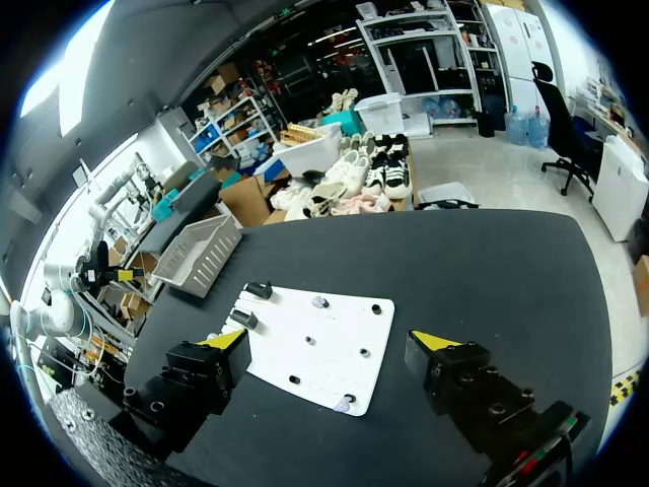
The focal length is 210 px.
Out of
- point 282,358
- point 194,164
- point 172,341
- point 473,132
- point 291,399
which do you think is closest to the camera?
point 291,399

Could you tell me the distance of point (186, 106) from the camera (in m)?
3.317

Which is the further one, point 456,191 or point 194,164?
point 194,164

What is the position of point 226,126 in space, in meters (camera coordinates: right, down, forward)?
(-1.873, -2.354, 3.079)

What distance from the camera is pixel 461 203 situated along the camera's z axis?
3.816 ft

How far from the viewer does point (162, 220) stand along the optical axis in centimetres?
168.1

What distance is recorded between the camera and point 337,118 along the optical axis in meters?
1.239

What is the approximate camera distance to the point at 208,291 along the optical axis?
0.481 meters

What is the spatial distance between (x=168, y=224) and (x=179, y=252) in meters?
1.010

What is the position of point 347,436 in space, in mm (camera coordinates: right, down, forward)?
(21, 213, 183)

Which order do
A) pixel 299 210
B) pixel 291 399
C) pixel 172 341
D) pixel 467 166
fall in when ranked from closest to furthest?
pixel 291 399 → pixel 172 341 → pixel 299 210 → pixel 467 166

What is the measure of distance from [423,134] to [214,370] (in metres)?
1.437

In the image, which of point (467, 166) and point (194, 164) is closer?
point (467, 166)

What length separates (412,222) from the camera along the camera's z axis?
0.366 metres

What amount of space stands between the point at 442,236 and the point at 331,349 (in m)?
0.247

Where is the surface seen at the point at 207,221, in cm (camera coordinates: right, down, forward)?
(-39.9, -10.9, 61.6)

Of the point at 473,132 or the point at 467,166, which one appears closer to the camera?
the point at 467,166

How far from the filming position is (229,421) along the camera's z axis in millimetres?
236

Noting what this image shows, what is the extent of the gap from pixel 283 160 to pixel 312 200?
0.592 m

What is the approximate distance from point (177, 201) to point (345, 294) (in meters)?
1.402

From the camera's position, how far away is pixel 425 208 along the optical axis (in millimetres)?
1203

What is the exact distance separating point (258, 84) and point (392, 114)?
266.7 centimetres

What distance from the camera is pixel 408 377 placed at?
208 mm
